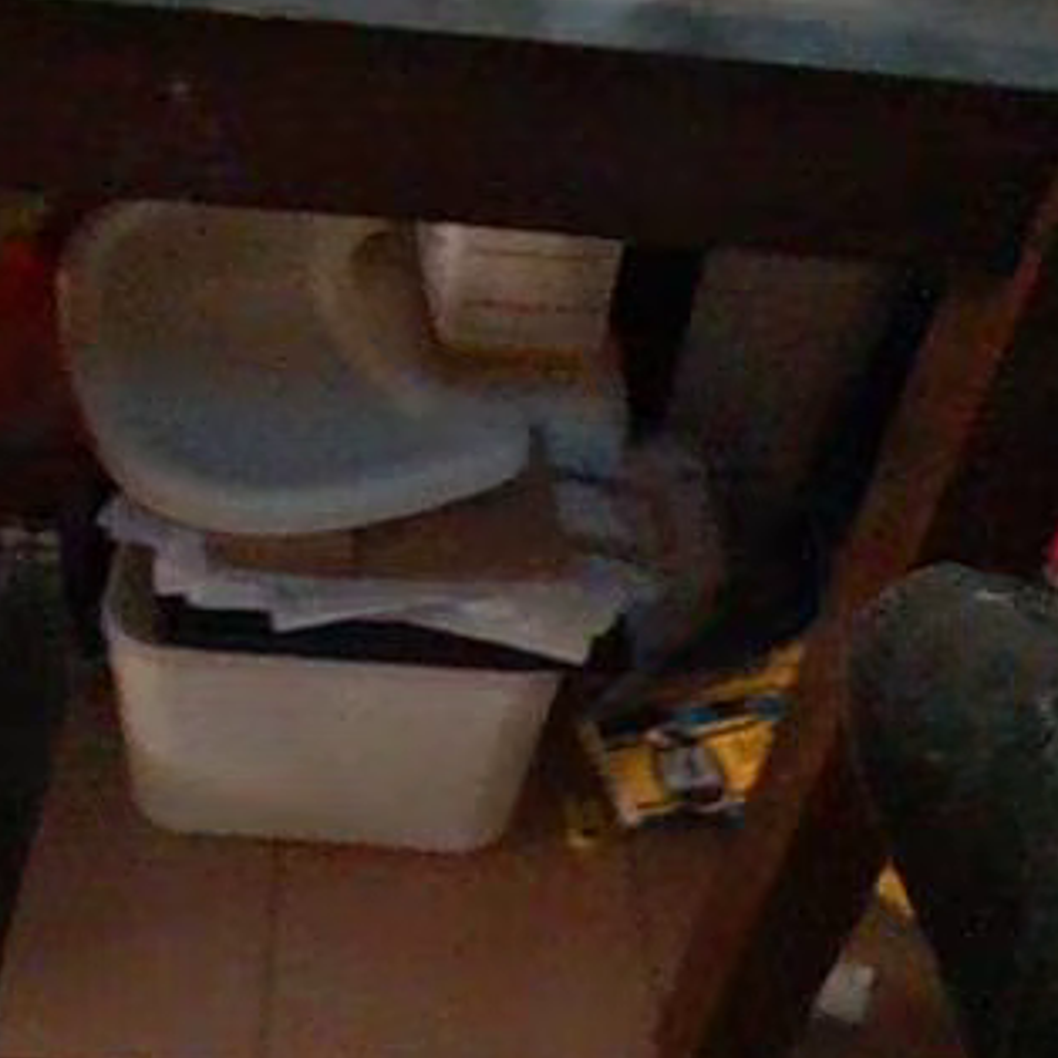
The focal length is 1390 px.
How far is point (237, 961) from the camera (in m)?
0.927
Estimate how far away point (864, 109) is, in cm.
45.4
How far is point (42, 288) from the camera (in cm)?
100.3
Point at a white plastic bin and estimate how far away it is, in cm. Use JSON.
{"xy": [267, 746], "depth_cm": 92.6}
